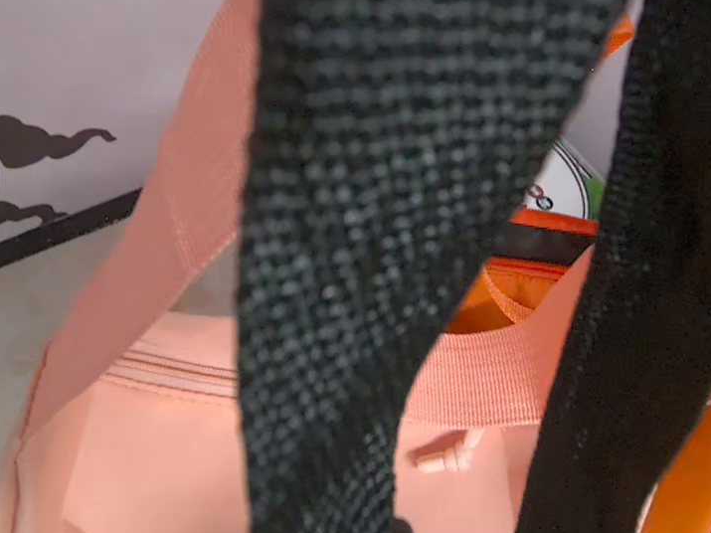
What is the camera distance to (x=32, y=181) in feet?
1.936

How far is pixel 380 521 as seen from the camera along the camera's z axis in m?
0.075

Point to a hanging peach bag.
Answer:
[138, 520]

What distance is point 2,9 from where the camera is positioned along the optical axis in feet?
1.518

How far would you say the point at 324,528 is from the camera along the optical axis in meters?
0.069

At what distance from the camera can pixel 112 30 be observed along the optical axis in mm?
529
